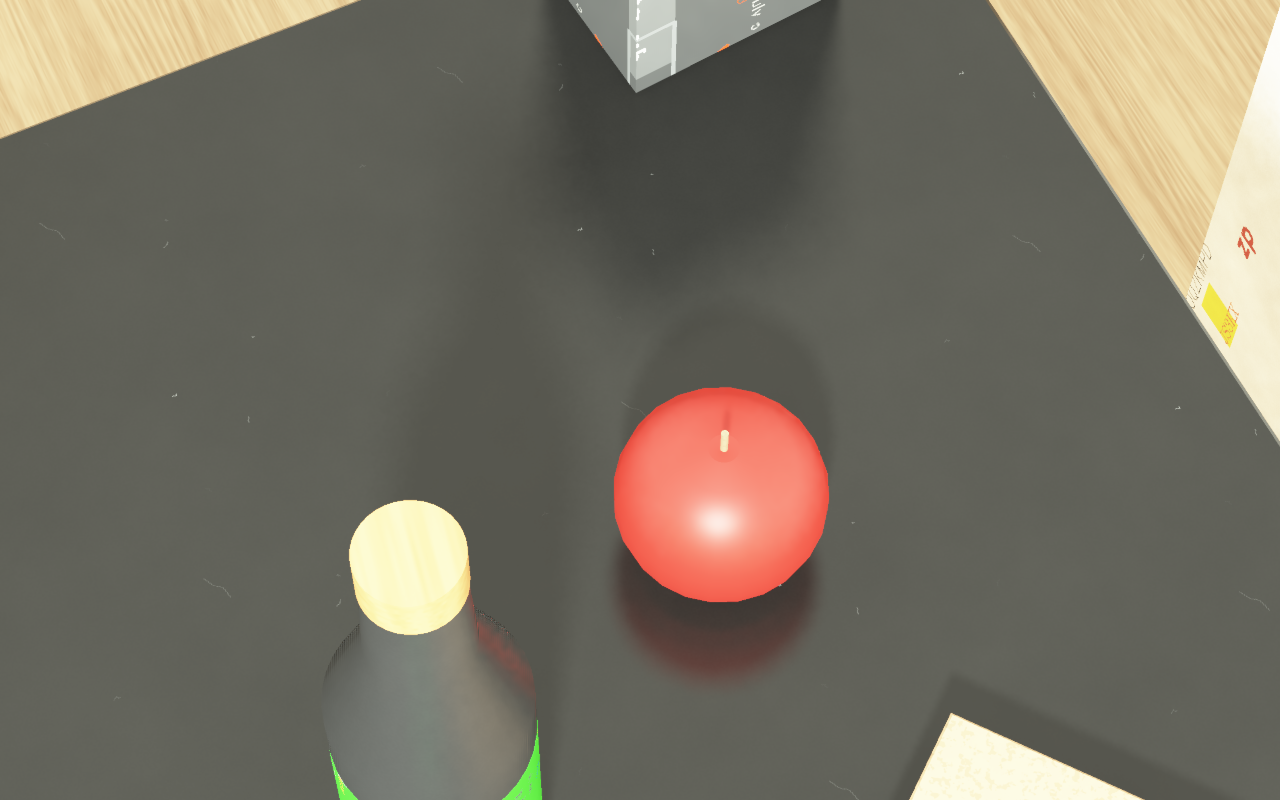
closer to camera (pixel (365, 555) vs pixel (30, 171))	Pixel (365, 555).
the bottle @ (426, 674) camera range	808 millimetres.
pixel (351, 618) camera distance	1022 millimetres.
